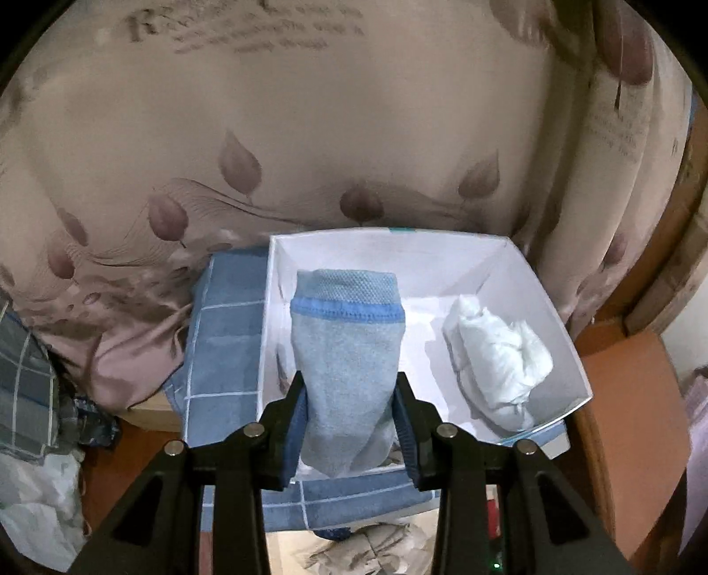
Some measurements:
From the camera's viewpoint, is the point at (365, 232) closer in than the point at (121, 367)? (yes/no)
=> Yes.
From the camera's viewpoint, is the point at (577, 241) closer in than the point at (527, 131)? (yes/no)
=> No.
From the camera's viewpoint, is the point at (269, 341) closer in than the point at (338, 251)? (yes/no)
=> Yes.
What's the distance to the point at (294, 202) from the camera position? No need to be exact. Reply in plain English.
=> Roughly 33 cm.
